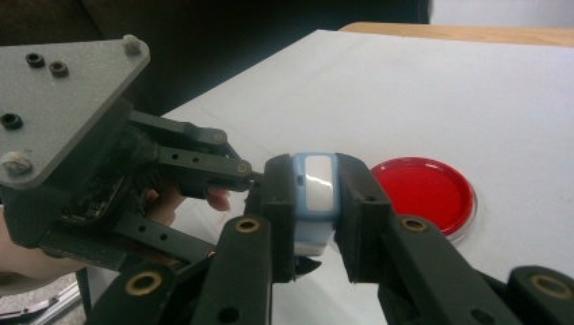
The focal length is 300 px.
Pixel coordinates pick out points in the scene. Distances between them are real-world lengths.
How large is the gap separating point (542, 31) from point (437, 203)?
1.181ft

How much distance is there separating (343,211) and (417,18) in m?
1.72

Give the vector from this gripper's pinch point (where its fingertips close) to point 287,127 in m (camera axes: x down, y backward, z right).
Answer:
(-0.046, -0.229, -0.007)

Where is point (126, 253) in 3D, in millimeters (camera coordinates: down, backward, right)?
(37, -118, -65)

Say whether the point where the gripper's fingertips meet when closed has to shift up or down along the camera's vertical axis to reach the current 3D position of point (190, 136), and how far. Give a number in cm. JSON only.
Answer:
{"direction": "up", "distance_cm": 2.0}

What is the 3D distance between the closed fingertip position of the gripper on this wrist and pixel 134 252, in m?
0.08

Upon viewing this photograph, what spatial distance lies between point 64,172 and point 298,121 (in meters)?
0.26

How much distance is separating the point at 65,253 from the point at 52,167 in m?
0.06

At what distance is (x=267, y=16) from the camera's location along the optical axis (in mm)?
1074

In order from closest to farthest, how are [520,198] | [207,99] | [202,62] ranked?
1. [520,198]
2. [207,99]
3. [202,62]

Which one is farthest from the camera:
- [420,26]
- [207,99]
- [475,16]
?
[475,16]

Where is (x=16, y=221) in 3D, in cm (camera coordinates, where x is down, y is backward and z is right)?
(2.3, -11.3, -10.4)

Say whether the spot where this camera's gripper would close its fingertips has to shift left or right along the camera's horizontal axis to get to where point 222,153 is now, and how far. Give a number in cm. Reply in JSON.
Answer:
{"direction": "left", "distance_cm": 4.3}

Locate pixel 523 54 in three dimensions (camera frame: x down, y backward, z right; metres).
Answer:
(-0.117, -0.318, 0.258)

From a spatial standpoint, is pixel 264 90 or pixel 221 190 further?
pixel 264 90

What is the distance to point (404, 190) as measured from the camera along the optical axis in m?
0.21

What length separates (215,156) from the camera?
150 millimetres

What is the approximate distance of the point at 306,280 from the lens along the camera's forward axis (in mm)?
192

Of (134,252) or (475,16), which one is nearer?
(134,252)

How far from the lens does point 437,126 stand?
0.888 ft

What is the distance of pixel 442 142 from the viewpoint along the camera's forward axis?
0.25 m

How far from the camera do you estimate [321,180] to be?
0.296 feet

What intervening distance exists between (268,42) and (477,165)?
1.03m

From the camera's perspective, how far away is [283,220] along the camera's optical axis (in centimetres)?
7.5

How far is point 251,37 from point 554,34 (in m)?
0.90

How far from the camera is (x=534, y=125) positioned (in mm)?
239

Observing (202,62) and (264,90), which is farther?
(202,62)
